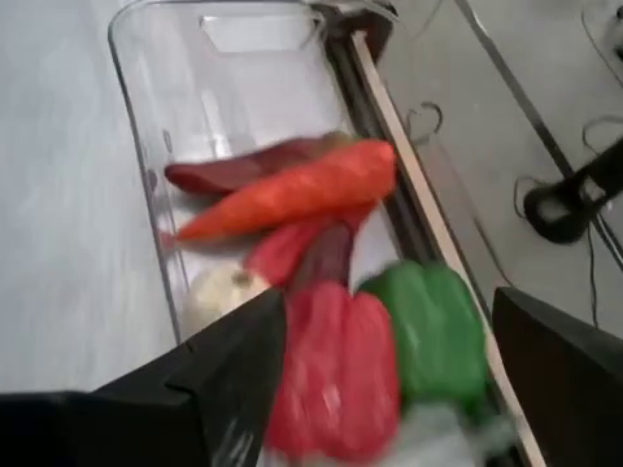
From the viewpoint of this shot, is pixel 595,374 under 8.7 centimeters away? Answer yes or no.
Yes.

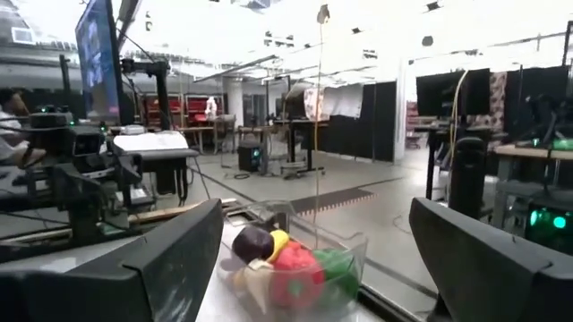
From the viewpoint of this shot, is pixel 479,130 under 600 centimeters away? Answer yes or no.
Yes.

